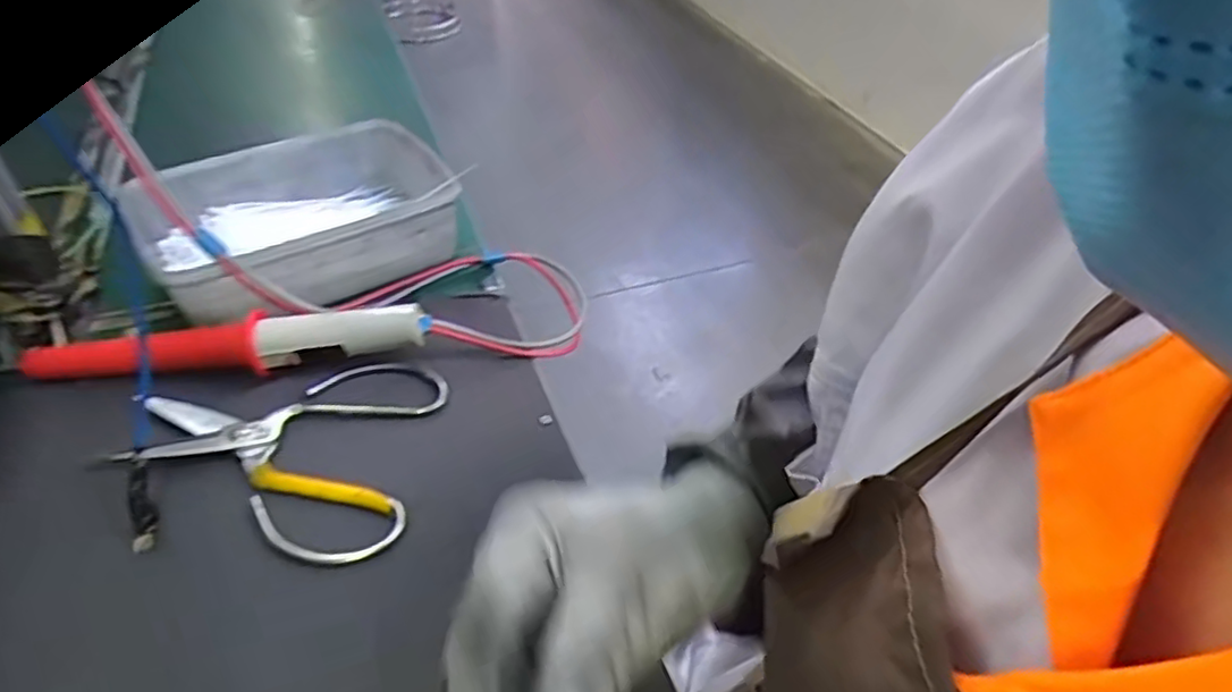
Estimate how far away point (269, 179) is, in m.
0.548
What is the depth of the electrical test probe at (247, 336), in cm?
48.8
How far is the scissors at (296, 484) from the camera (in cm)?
45.3
